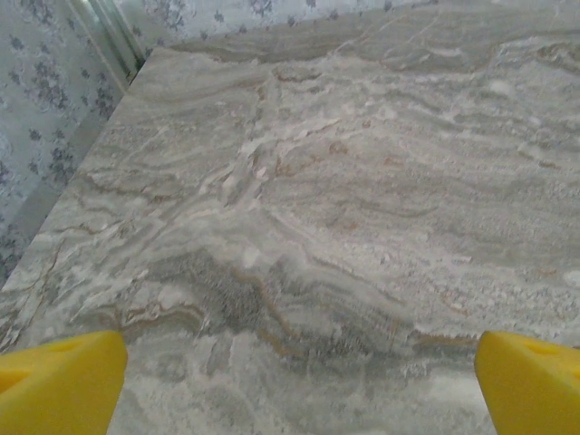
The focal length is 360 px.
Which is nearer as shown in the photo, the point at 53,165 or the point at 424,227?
the point at 424,227

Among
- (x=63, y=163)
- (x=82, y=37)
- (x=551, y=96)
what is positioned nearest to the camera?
(x=551, y=96)

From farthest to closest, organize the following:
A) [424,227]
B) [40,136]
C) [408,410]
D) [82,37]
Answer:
[82,37]
[40,136]
[424,227]
[408,410]

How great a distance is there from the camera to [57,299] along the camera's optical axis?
0.767 ft

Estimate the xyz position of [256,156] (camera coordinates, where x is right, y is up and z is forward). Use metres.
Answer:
(-0.030, 0.049, 0.285)

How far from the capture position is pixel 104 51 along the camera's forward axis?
17.80 inches

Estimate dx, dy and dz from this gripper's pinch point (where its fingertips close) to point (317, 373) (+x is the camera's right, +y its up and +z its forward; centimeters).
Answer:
(1.0, -4.2, 8.2)

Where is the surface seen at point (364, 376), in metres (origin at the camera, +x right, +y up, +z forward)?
(0.034, -0.076, 0.170)

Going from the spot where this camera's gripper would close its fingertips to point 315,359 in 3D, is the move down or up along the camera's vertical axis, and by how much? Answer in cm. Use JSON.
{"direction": "down", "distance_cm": 3.6}

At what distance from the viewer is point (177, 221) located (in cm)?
25.7

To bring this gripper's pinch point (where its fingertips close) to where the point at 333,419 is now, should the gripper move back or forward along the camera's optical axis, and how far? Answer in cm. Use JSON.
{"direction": "forward", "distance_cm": 6.9}

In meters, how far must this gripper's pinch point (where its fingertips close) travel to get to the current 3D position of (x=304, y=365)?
0.094

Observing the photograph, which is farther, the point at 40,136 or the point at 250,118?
the point at 40,136

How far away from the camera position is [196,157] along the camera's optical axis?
0.300m

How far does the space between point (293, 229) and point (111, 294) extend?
12.5 centimetres

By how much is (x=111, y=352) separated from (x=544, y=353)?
100 mm

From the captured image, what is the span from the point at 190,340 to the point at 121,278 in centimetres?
7.3

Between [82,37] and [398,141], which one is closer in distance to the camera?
[398,141]

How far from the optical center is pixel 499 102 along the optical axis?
0.271 metres

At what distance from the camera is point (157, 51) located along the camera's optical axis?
1.477 feet

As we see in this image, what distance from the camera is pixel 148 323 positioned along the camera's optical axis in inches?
8.27

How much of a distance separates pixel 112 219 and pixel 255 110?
0.154 meters

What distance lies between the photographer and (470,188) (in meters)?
0.227

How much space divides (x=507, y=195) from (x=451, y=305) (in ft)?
0.281

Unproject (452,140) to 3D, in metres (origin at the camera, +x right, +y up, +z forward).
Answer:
(0.115, 0.057, 0.256)

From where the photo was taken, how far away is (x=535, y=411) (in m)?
0.072

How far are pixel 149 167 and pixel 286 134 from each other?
0.120 m
